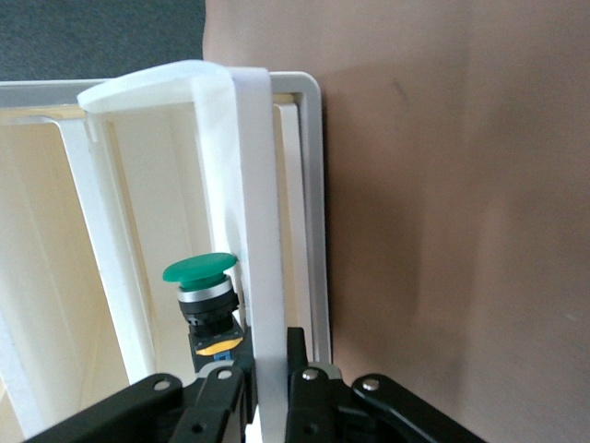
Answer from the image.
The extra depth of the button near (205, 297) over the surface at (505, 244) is 0.9 in.
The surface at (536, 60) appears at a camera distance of 4.6 in.
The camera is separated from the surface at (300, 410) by 3.8 in.
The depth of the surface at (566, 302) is 4.8 in.
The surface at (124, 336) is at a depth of 9.6 in.
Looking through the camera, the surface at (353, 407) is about 4.3 in away.
